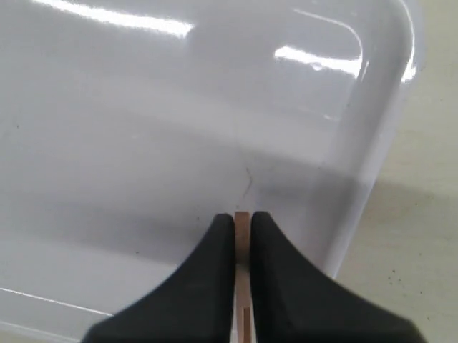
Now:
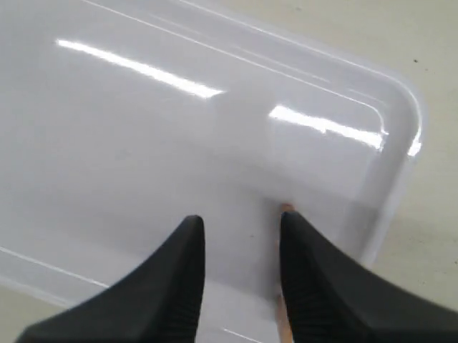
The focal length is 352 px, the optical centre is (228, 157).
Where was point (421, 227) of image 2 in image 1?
[413, 184]
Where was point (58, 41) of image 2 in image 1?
out of view
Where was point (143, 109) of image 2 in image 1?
[17, 61]
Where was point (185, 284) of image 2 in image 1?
on the gripper
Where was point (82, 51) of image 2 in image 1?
out of view
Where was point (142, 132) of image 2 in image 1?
[24, 94]
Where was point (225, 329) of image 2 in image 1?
hidden
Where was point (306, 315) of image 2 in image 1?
on the gripper
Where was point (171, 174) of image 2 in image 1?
[76, 147]
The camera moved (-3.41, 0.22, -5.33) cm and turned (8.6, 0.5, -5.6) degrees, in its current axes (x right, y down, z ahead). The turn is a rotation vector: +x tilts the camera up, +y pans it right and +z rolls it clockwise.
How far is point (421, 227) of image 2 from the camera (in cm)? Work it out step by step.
In image 1: (413, 184)
Lens distortion: small
With the camera's turn undone = (413, 184) rotated by (-8.6, -0.5, 5.6) degrees = (408, 256)
Shift in y = 256 - 227 = 29 px
Pixels from centre = 256 - 157 = 99 px
Depth = (focal length * move down - pixels from centre * move ahead) / shift = (352 * 0.22 - 99 * (-5.33)) / 29 = (77.44 - (-527.67)) / 29 = 605.11 / 29 = 20.9 cm
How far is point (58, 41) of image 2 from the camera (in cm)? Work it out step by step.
In image 1: out of view, so can't triangulate
Estimated depth ≈ 19.5 cm
